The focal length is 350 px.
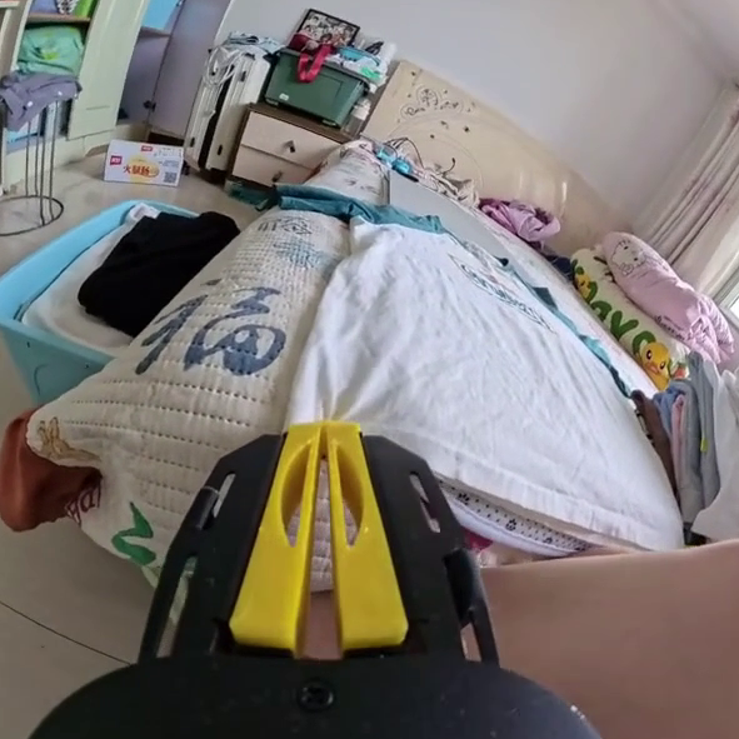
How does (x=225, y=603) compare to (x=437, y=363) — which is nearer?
(x=225, y=603)

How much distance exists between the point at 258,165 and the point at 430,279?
1.625 metres

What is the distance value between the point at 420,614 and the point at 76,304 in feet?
2.082

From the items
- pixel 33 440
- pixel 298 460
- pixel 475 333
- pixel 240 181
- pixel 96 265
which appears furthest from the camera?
pixel 240 181

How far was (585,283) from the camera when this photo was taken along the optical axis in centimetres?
165.6

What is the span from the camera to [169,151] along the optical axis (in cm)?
135.9

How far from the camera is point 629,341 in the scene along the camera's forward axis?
129.9 cm

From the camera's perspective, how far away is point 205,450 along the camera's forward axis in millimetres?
160

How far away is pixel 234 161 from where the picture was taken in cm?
157.6

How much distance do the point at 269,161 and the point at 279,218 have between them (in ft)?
4.901

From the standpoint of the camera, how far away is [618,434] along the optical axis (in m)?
0.388

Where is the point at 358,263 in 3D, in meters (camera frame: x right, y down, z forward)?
(-0.009, -0.103, 0.337)

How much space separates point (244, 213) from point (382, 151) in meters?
0.721

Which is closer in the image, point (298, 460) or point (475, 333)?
point (298, 460)

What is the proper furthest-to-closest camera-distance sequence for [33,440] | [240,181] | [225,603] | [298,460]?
[240,181] → [33,440] → [298,460] → [225,603]

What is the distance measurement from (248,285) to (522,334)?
1.126 ft

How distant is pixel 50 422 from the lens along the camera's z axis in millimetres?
169

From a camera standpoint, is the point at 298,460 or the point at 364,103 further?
the point at 364,103

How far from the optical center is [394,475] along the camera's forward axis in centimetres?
9.5

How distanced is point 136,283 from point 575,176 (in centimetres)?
262.8

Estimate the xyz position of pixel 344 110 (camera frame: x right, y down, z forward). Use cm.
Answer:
(-9.0, -140.6, 163.9)

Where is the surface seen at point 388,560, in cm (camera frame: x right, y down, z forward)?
(0.5, 4.1, 7.0)

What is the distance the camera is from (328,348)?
8.50 inches
